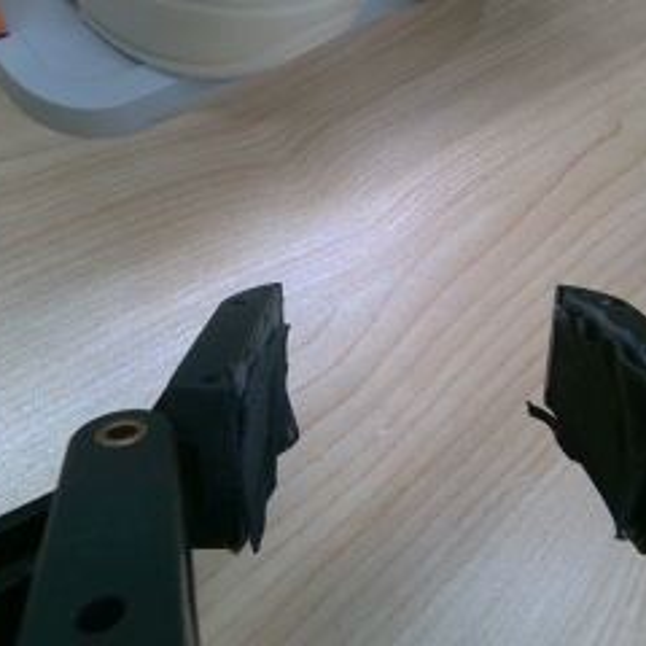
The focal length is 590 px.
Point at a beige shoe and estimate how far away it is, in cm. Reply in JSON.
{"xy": [203, 39], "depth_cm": 15.0}
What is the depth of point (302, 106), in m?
0.19
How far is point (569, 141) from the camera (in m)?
0.23
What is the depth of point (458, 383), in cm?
17.4
